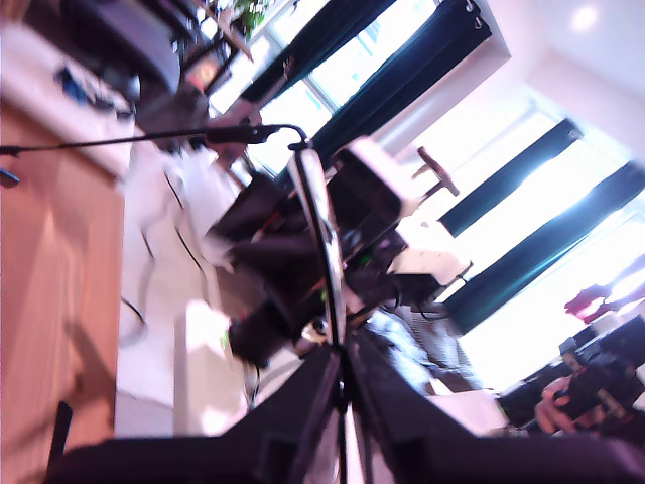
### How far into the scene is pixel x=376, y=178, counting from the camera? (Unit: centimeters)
35.1 cm.

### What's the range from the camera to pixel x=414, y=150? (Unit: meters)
3.960 m.

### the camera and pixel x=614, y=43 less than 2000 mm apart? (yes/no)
No.

